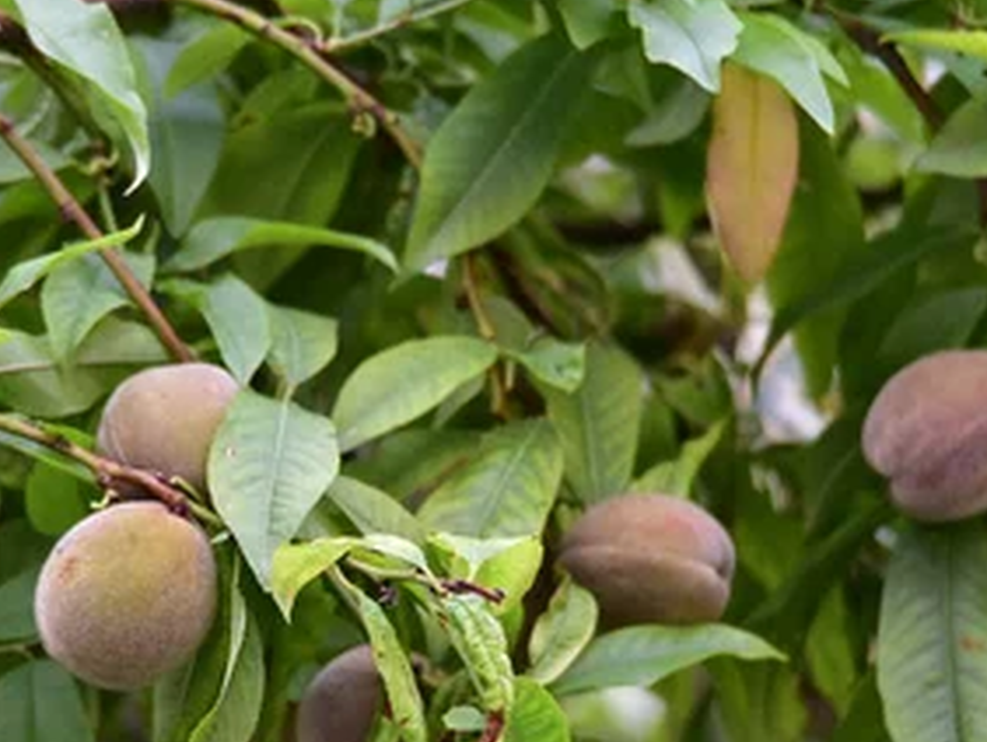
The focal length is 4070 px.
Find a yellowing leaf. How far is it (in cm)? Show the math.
Pixel: (750, 169)
Endpoints: (750, 71), (750, 281)
Size in pixels = 281 - 71 = 210 px
Real size: about 5.8 cm
Distance = focal length * real size / size in pixels = 4070 * 5.8 / 210 = 112.4 cm
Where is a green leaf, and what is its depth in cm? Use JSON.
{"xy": [950, 677], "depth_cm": 110.1}
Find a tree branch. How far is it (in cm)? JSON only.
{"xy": [71, 211], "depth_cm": 107.6}
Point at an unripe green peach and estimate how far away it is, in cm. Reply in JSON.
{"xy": [957, 432], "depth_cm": 109.8}
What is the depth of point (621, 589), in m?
1.08
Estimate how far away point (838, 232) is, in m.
1.21
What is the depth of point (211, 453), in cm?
100.5
